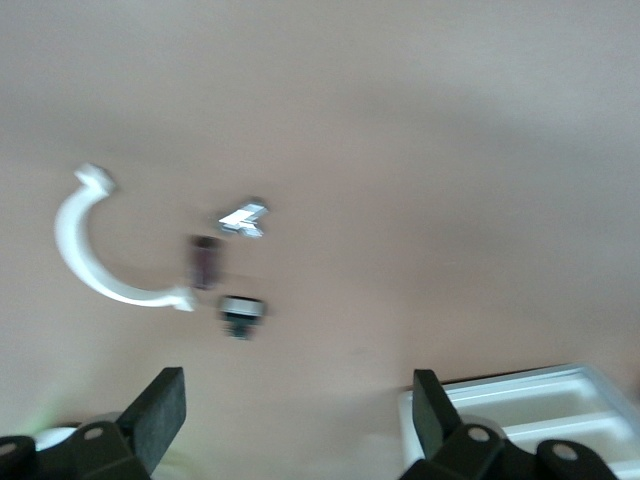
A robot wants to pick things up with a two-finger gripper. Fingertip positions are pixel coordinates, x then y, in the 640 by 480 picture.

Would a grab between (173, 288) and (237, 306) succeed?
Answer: No

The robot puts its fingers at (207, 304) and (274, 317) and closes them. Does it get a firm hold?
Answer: Yes

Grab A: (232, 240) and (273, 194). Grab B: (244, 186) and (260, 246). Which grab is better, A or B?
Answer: B

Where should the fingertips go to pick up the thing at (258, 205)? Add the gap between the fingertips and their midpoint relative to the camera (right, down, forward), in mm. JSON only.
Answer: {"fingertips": [[236, 195], [257, 244]], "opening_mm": 67, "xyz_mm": [-89, -28, 456]}

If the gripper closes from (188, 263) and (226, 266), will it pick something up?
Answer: Yes

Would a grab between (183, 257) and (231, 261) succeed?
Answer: Yes

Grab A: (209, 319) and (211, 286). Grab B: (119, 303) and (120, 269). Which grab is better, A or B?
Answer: B

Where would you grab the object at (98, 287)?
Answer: [[71, 270], [106, 259]]

